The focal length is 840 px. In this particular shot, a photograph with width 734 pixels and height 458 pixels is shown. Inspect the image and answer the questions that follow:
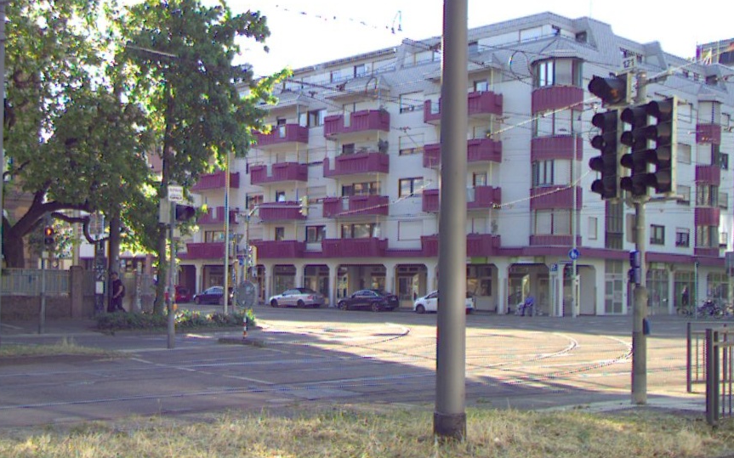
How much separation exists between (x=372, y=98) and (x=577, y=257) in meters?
17.2

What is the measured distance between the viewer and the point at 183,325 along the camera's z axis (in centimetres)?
2614

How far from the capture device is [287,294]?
60.0 metres

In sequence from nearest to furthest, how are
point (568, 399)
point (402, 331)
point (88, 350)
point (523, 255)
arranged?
point (568, 399), point (88, 350), point (402, 331), point (523, 255)

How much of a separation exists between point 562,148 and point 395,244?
12318 millimetres

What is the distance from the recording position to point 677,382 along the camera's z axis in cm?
1343

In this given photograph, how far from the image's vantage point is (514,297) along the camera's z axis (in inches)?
2053

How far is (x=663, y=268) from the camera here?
60822 mm

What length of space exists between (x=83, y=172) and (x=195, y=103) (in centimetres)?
438

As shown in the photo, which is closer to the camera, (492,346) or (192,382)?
(192,382)

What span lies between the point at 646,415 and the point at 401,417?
2.76 m

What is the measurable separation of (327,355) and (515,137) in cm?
3850

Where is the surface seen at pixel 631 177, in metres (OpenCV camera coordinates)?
(3.09, -0.58, 10.81)

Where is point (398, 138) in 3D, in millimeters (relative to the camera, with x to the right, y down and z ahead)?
(1939, -5851, 58193)

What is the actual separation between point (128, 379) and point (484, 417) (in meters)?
6.23

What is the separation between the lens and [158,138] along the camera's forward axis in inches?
1069

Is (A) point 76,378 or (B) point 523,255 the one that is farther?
(B) point 523,255

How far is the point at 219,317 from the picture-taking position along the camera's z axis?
28.1m

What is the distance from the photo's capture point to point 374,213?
2320 inches

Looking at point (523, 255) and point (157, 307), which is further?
point (523, 255)

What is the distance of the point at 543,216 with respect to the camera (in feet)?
168

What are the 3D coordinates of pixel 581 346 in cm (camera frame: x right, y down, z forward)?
(509, 277, 2152)

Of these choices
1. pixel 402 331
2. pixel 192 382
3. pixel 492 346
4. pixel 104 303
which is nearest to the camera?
pixel 192 382
